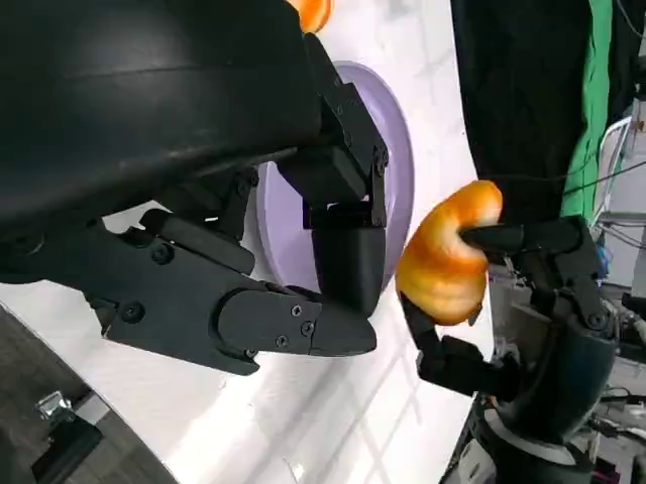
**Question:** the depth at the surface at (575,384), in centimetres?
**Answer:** 19.8 centimetres.

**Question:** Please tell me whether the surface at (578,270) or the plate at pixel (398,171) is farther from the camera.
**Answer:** The plate at pixel (398,171).

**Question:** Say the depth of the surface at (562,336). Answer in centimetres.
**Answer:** 19.7 centimetres.

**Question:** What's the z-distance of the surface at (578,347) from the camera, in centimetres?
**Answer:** 19.4 centimetres.

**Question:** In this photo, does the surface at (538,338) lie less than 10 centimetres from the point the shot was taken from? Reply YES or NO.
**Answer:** NO.

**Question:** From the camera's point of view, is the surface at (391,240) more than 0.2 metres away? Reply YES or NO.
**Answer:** YES.

